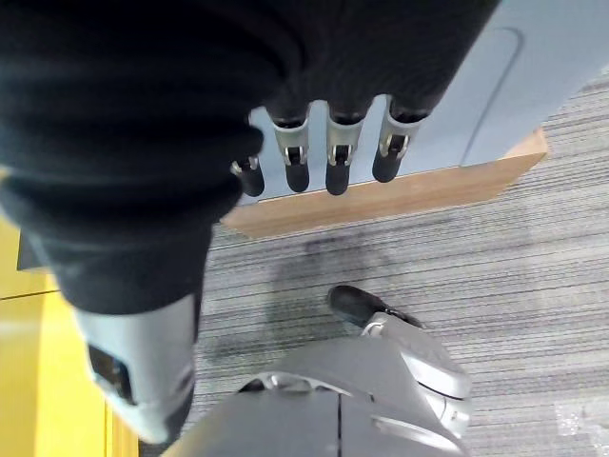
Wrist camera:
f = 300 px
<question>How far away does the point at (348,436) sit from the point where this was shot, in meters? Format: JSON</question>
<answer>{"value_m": 0.126}</answer>
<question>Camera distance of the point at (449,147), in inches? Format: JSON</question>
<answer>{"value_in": 13.2}</answer>
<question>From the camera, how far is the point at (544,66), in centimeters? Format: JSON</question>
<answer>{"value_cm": 21.8}</answer>
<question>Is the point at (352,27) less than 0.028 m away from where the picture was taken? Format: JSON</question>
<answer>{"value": false}</answer>
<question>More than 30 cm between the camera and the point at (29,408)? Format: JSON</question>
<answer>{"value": true}</answer>
